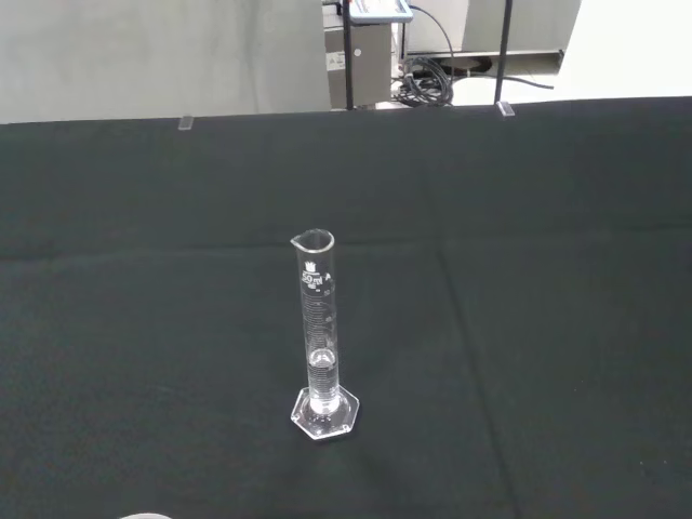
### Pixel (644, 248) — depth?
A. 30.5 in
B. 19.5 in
A. 30.5 in

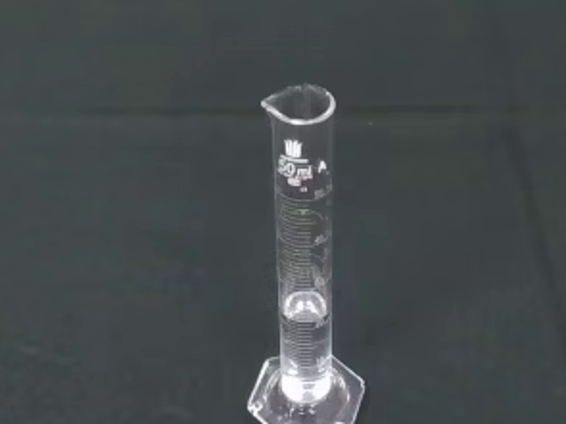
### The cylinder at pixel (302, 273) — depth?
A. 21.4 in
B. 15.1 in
A. 21.4 in

